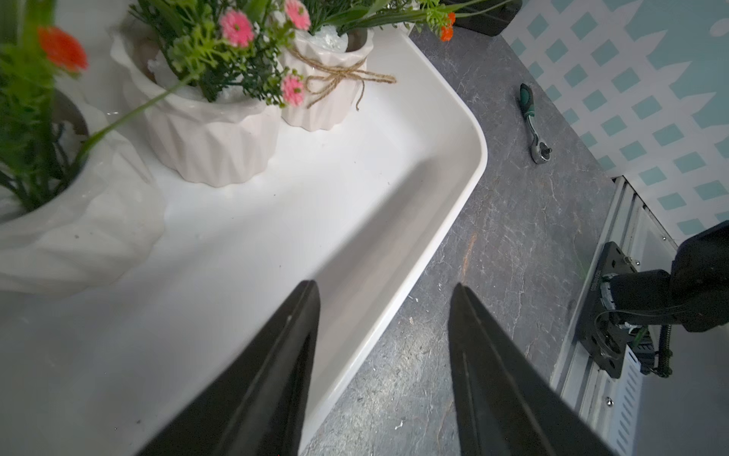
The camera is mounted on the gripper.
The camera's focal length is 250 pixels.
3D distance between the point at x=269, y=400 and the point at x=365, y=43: 0.226 meters
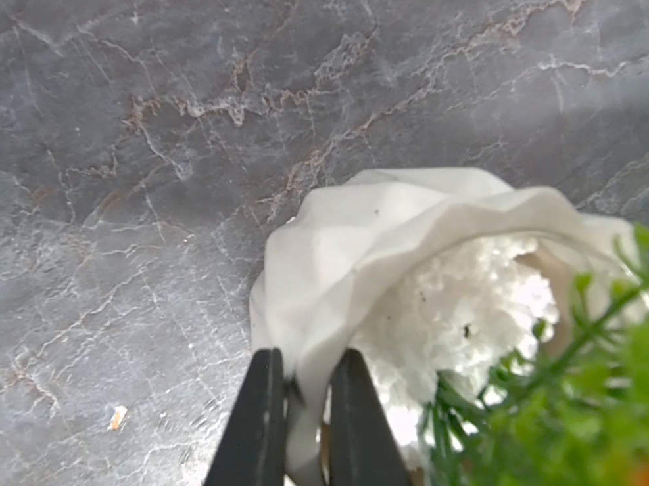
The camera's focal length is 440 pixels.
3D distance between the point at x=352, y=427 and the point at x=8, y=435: 0.125 meters
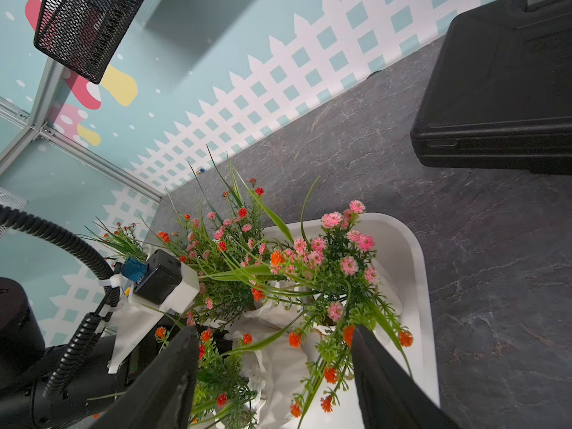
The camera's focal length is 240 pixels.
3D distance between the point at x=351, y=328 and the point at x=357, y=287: 0.023 meters
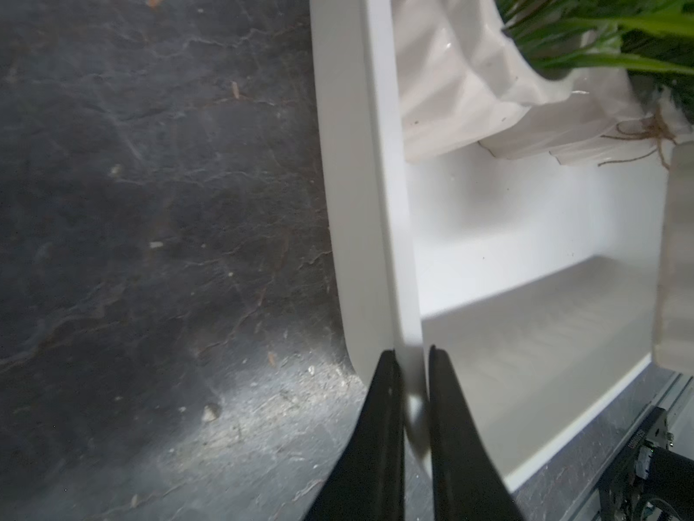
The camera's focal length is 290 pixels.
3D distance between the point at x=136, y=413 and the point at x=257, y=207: 0.087 meters
